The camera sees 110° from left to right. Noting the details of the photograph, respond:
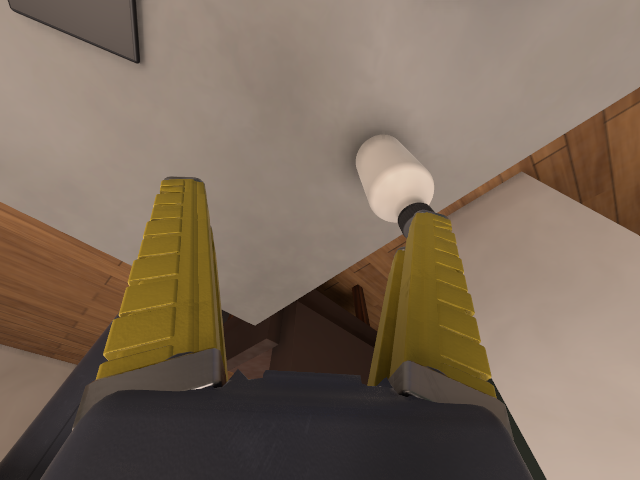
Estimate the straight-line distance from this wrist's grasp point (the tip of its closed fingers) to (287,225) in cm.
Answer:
27.4

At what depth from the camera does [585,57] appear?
10.53 inches

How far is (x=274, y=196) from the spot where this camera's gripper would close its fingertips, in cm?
25.0

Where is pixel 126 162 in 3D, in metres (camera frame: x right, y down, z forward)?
(-0.292, -0.117, 0.341)

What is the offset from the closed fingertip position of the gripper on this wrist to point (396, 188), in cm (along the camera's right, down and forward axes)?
(8.1, -4.0, 7.5)

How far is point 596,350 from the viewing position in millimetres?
648

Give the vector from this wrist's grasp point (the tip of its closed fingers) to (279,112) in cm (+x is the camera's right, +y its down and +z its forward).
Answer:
(-4.8, -15.9, 15.5)

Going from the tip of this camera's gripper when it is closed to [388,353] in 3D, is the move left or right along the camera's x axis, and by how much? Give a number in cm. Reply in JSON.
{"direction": "right", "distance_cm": 3.5}

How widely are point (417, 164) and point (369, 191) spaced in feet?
0.175

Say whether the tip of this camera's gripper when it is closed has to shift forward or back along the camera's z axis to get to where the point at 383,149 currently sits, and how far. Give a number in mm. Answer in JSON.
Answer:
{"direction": "forward", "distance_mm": 122}

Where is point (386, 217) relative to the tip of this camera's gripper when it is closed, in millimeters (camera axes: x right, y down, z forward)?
(78, -14, 100)

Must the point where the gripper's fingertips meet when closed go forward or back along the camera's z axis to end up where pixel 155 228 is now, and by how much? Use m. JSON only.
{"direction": "back", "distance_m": 0.060}

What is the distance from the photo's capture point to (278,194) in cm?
37.5

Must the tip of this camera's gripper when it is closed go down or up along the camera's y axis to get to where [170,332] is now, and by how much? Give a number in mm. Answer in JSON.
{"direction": "down", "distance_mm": 34}

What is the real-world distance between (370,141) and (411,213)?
0.519ft

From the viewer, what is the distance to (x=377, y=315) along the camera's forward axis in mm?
1919

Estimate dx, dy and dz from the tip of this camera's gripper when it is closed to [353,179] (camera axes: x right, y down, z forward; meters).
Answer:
(0.059, -0.086, 0.214)

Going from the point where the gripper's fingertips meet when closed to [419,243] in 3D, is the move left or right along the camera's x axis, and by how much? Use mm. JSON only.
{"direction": "right", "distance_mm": 54}

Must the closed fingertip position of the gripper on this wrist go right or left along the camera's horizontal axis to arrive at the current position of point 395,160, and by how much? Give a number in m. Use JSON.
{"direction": "right", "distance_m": 0.085}
